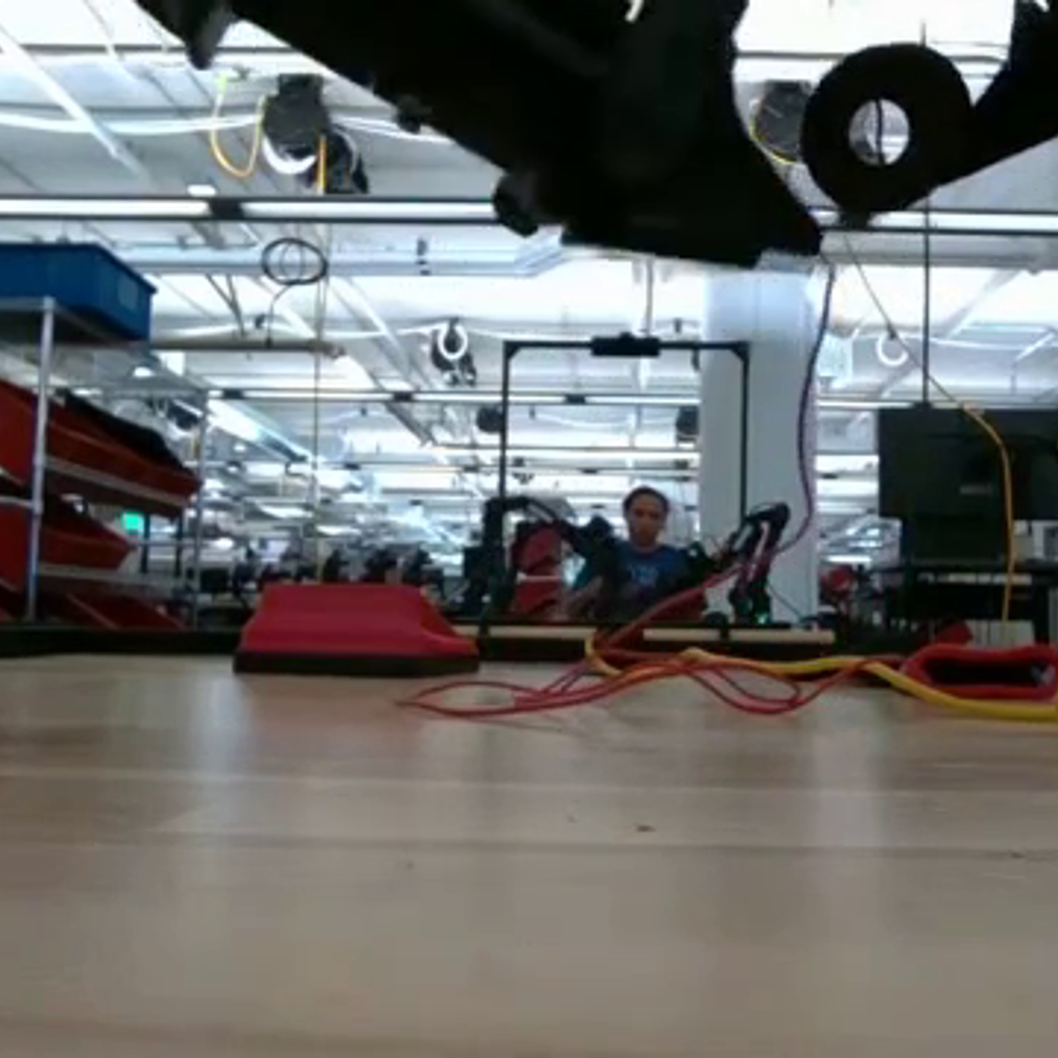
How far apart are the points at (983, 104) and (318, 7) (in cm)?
27.1
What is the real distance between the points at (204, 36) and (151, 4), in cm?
6.2
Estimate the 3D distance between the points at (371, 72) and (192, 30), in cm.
5.6
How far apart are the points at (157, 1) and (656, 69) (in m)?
0.19
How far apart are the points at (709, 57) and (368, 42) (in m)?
0.11
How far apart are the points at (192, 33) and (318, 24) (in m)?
0.04
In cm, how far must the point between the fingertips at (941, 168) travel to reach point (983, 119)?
3.0
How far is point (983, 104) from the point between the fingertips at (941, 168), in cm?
3.4
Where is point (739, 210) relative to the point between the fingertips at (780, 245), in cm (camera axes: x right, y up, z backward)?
-2.2, -0.2, 4.6
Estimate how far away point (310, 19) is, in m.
0.29
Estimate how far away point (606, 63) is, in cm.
25.5
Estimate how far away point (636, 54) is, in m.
0.25
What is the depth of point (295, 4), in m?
0.29
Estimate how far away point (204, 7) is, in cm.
28.1
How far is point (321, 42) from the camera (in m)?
0.30
